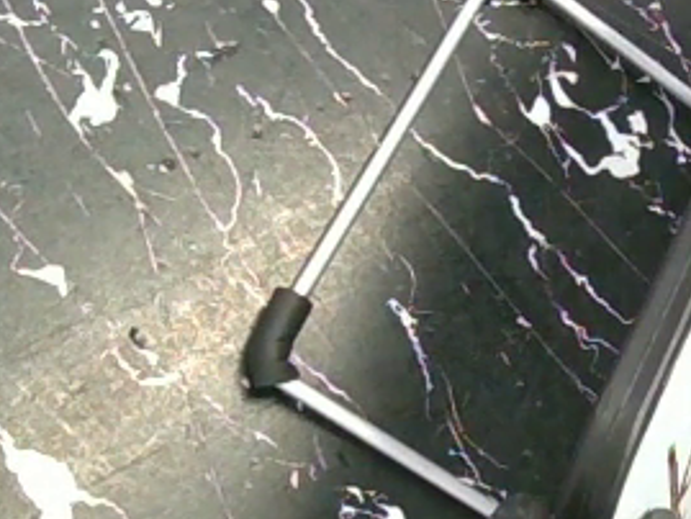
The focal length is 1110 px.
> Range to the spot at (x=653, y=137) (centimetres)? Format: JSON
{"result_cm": 35.0}
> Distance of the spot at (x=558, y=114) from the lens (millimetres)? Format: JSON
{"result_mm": 343}
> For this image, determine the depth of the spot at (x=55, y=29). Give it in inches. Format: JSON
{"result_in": 12.3}
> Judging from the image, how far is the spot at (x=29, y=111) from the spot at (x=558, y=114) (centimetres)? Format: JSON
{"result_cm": 14.6}
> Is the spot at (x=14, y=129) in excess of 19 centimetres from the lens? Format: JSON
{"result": true}
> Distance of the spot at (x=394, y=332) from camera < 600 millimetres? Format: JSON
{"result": true}
